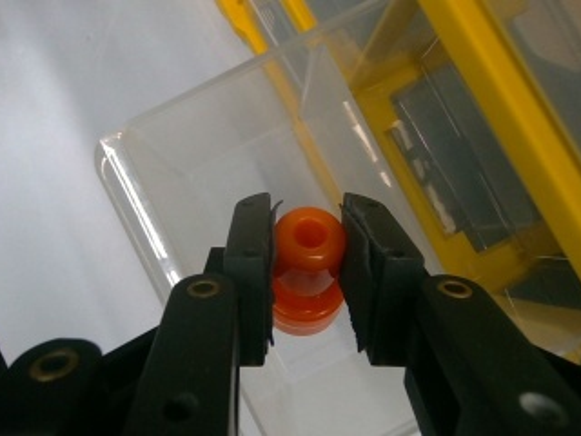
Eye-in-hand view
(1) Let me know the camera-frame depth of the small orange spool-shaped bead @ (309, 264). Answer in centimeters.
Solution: 9.7 centimeters
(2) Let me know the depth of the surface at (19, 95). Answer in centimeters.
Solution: 30.1 centimeters
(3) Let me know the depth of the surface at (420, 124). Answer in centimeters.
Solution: 19.9 centimeters
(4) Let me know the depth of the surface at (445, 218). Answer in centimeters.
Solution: 19.9 centimeters
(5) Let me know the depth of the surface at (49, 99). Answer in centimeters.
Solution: 30.3 centimeters
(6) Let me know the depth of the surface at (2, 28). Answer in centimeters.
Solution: 30.3 centimeters
